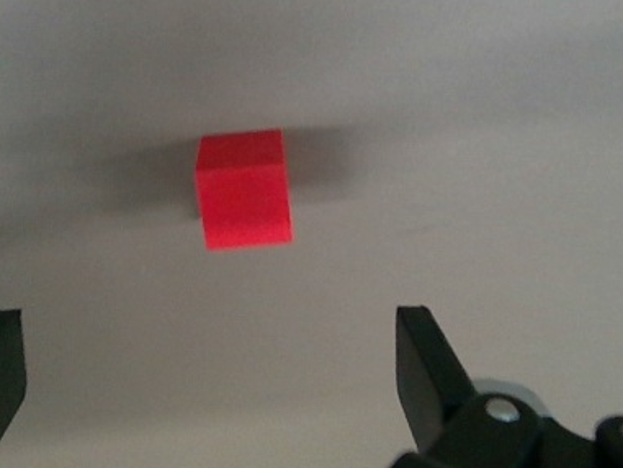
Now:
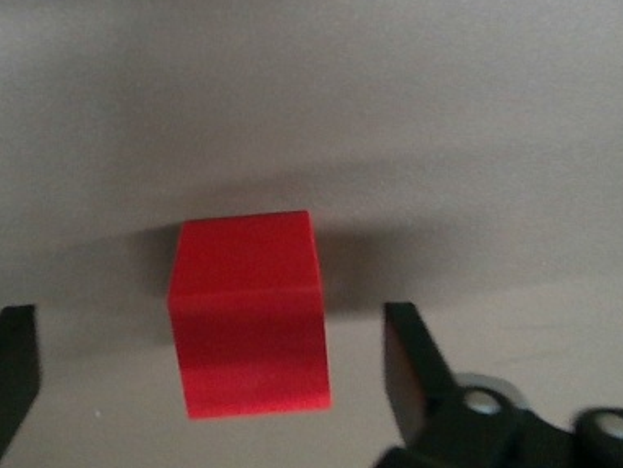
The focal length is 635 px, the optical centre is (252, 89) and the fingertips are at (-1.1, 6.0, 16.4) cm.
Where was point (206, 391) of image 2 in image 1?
[218, 233]
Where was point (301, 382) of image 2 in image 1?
[275, 226]
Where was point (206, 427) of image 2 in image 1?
[219, 256]
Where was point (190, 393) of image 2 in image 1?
[208, 234]
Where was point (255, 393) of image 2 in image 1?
[248, 234]
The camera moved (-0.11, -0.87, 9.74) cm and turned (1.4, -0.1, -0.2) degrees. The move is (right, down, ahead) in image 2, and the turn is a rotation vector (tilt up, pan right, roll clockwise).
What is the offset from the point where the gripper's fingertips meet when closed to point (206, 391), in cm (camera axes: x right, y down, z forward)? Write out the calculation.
In image 1: (218, 233)
Lens distortion: small
Corrected for the turn = (218, 233) rotated by (-1.4, 0.1, 0.2) degrees = (218, 249)
Shift in y = 249 - 391 = -142 px
Pixels from centre = 249 - 89 = 160 px
Depth = (focal length * move down - pixels from centre * move ahead) / shift = (635 * (-0.87) - 160 * 9.74) / (-142) = (-552.45 - 1558.4) / (-142) = -2110.85 / (-142) = 14.9 cm
Right of the camera = (x - centre x) * depth / focal length = (206 - 252) * 14.9 / 635 = -1.1 cm
Down from the camera = (y - centre y) * depth / focal length = (391 - 89) * 14.9 / 635 = 7.1 cm
Offset = (right, down, depth) - fingertips = (-1.1, 7.1, 14.9) - (-1.1, 6.0, 16.4) = (0.0, 1.1, -1.5) cm
Between the fingers? yes
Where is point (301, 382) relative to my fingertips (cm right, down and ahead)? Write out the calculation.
In image 1: (275, 226)
Lens distortion: small
Corrected for the turn = (275, 226) rotated by (-1.4, 0.1, 0.2) degrees = (276, 242)
Shift in y = 242 - 382 = -140 px
Pixels from centre = 242 - 89 = 153 px
Depth = (focal length * move down - pixels from centre * move ahead) / shift = (635 * (-0.87) - 153 * 9.74) / (-140) = (-552.45 - 1490.22) / (-140) = -2042.67 / (-140) = 14.6 cm
Right of the camera = (x - centre x) * depth / focal length = (301 - 252) * 14.6 / 635 = 1.1 cm
Down from the camera = (y - centre y) * depth / focal length = (382 - 89) * 14.6 / 635 = 6.7 cm
Offset = (right, down, depth) - fingertips = (1.1, 6.7, 14.6) - (-1.1, 6.0, 16.4) = (2.2, 0.7, -1.8) cm
Between the fingers? maybe
